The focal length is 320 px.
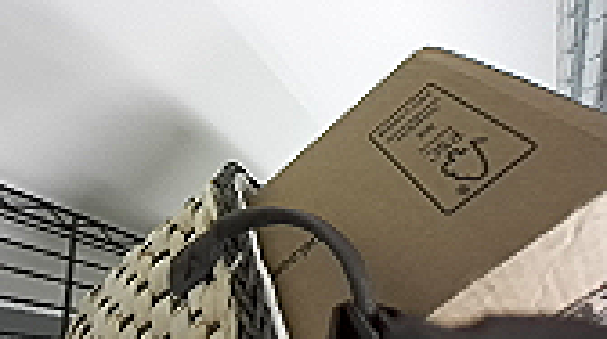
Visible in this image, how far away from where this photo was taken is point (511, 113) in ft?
0.43

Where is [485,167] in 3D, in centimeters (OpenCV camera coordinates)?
(7.5, -0.4, 12.9)

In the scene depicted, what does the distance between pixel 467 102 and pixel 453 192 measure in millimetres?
45

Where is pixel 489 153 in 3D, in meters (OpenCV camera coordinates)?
(0.077, -0.010, 0.131)

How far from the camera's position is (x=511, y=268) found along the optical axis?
0.11 meters

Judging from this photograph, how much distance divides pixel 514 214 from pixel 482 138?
1.40 inches

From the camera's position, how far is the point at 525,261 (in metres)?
0.11

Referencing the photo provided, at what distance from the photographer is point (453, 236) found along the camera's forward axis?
12.7cm

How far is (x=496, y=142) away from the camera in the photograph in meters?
0.13

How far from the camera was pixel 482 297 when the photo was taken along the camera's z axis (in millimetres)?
118

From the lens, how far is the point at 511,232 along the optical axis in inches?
4.48

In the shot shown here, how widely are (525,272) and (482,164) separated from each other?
0.04 m

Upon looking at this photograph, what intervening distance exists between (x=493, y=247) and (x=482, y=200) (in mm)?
19

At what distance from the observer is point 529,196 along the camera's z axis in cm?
11.6

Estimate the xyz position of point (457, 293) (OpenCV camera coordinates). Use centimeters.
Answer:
(5.7, 4.2, 11.7)

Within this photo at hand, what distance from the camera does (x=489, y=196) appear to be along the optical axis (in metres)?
0.12

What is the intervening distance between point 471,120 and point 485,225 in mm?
49
